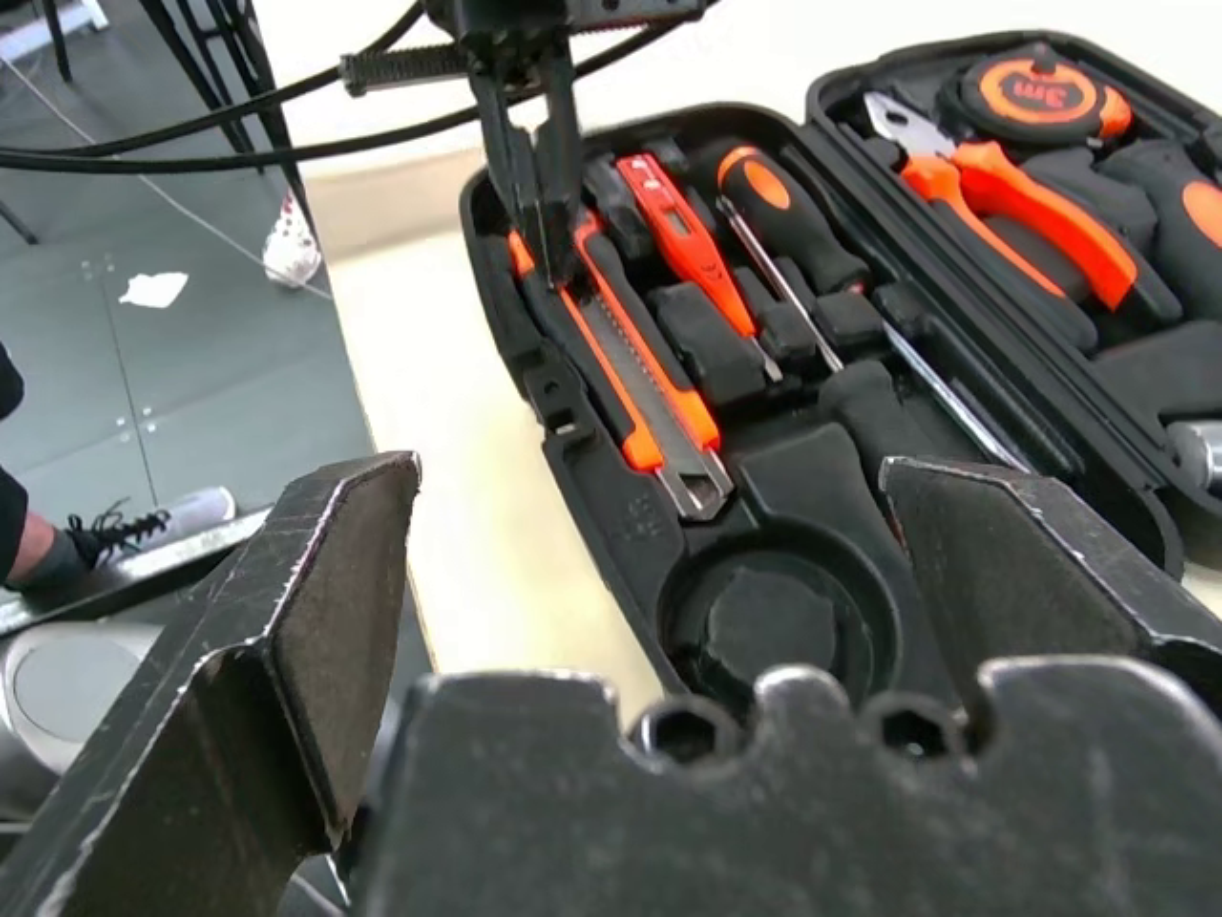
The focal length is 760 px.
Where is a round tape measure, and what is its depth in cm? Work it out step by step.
Location: (1028, 96)
Edge pixels: (961, 94), (1119, 94)
Size in the image = 1119 - 961 = 158 px
Physical size ≈ 6.1 cm
Depth = focal length · physical size / size in the image = 760 · 6.1 / 158 = 29.3 cm
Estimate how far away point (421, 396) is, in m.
0.26
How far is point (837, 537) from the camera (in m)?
0.20
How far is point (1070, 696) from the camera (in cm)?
5.1
